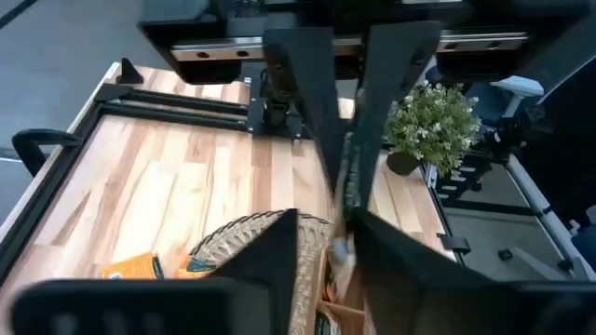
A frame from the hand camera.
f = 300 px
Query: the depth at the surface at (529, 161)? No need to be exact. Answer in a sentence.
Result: The range from the camera to the surface at (529, 161) is 2214 mm.
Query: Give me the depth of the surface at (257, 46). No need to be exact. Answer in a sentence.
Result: The z-distance from the camera to the surface at (257, 46) is 147 mm.
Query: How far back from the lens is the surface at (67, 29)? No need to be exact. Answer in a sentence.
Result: The z-distance from the camera to the surface at (67, 29) is 2173 mm.
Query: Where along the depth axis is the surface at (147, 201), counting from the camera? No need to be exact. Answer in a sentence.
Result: The distance between the camera and the surface at (147, 201) comes out to 521 mm.
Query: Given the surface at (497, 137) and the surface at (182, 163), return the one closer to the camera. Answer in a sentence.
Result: In the comparison between the surface at (497, 137) and the surface at (182, 163), the closer to the camera is the surface at (182, 163).
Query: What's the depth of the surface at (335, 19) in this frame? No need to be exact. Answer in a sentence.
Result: In camera coordinates, the surface at (335, 19) has a depth of 134 mm.
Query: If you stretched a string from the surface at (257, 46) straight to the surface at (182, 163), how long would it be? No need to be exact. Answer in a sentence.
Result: Measured in 3D, the distance from the surface at (257, 46) to the surface at (182, 163) is 493 mm.
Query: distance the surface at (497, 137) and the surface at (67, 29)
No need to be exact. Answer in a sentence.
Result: Taking depth into account, the surface at (497, 137) and the surface at (67, 29) are 2776 mm apart.
